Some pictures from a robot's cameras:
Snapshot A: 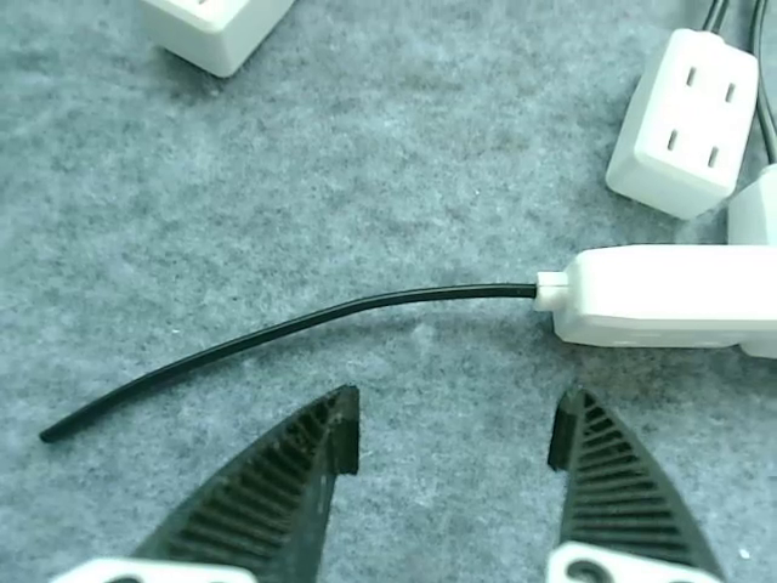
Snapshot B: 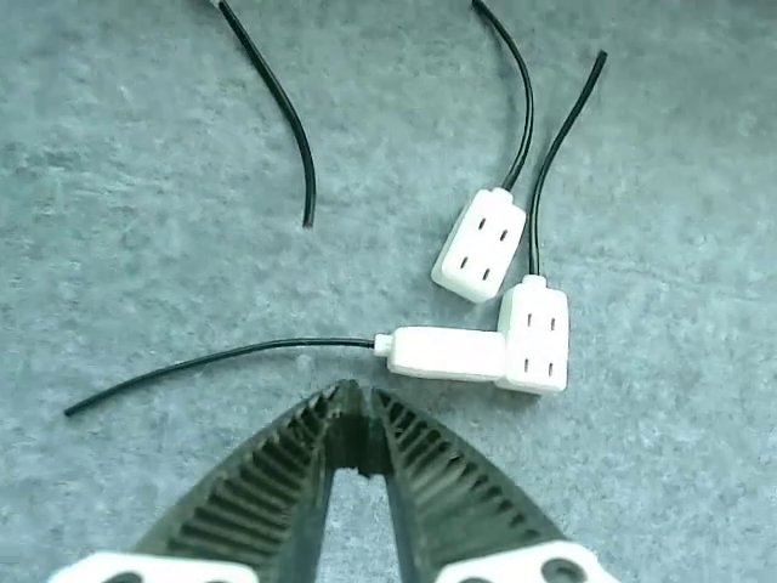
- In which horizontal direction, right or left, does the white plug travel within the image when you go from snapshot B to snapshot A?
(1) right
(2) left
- 1
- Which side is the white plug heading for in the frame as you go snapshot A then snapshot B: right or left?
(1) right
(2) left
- 2
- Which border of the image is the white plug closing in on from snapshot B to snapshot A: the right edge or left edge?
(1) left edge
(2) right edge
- 2
